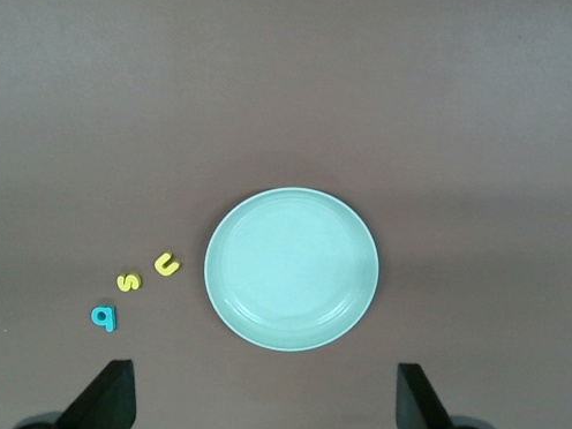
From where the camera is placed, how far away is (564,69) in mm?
481

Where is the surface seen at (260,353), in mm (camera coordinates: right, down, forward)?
(-32, 173, 558)

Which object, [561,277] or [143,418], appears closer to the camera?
[561,277]

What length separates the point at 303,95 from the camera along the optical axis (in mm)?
486

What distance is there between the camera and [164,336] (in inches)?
21.75

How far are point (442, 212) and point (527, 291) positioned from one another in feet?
0.501

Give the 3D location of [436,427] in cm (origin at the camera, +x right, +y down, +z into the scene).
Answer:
(3.8, 5.4, 11.2)

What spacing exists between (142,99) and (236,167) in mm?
125

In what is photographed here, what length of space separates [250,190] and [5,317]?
1.099 feet

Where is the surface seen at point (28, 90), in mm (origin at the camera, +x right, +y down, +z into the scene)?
(-276, -133, 481)

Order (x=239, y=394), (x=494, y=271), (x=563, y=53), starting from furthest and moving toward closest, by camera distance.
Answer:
(x=239, y=394), (x=494, y=271), (x=563, y=53)

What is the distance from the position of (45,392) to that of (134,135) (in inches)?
13.66

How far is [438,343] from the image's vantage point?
0.557 m

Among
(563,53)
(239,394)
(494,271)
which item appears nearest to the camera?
(563,53)

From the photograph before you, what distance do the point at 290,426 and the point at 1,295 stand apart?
390 mm

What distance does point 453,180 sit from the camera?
0.509 meters

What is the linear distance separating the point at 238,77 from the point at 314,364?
0.358 metres

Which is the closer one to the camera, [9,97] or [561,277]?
[9,97]

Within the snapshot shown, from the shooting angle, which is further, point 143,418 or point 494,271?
point 143,418

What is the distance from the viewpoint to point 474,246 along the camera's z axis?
1.730ft

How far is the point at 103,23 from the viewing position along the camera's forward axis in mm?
466

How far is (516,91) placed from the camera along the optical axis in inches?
19.13

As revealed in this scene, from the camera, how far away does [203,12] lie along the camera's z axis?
465mm
